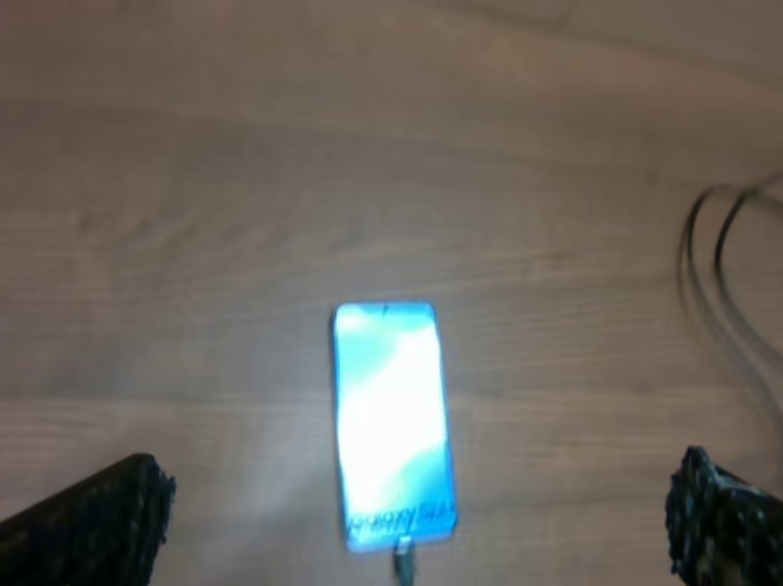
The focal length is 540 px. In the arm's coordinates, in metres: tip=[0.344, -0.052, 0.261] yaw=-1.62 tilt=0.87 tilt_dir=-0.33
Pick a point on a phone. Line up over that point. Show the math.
Phone: pixel (389, 396)
Where the gripper would land: (290, 495)
Error right in the picture ≈ 0.059 m
Error up in the picture ≈ 0.064 m
Picture right, in the arm's axes = (cos(yaw), sin(yaw)) = (cos(-1.62), sin(-1.62)) = (-0.049, -0.999)
Picture up, in the arm's axes = (-sin(yaw), cos(yaw)) = (0.999, -0.049)
Move = error right × picture right + error up × picture up = 0.059 × (-0.049, -0.999) + 0.064 × (0.999, -0.049) = (0.061, -0.062) m
Goal = tip + move = (0.344, -0.052) + (0.061, -0.062) = (0.405, -0.114) m
Length of the move = √(0.061² + (-0.062)²) = 0.087 m
Lined up before moving (within 0.02 m)? 0.087 ≥ 0.02, so no
